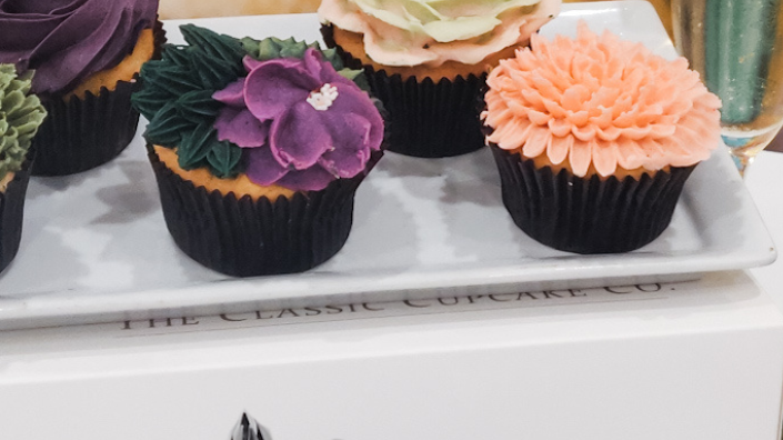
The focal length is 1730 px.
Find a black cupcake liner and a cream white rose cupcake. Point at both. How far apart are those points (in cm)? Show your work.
Black cupcake liner: pixel (256, 223), depth: about 49.3 cm
Cream white rose cupcake: pixel (434, 25), depth: about 54.7 cm
Difference in the image plane: about 7.9 cm
Depth difference = 54.7 - 49.3 = 5.4 cm
Distance = sqrt(difference in the image plane^2 + depth difference^2) = sqrt(7.9^2 + 5.4^2) = 9.6 cm
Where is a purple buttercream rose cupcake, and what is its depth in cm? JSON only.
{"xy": [258, 150], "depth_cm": 49.2}
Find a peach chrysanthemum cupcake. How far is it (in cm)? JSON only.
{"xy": [595, 140], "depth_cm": 50.4}
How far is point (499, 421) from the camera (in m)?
0.49
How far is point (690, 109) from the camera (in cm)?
51.0
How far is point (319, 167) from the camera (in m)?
0.49
